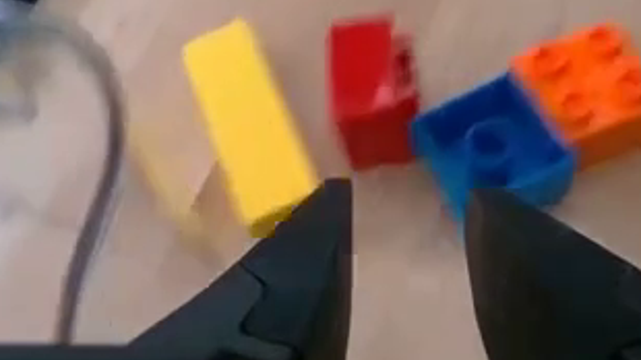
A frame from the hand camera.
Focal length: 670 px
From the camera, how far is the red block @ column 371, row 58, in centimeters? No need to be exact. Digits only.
19

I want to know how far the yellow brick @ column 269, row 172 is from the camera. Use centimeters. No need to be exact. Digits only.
19

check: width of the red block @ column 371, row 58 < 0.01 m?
no

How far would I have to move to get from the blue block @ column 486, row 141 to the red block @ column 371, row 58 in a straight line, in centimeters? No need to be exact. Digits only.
4

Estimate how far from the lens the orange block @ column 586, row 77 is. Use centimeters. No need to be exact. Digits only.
18

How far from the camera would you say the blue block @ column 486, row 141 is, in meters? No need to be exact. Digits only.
0.18

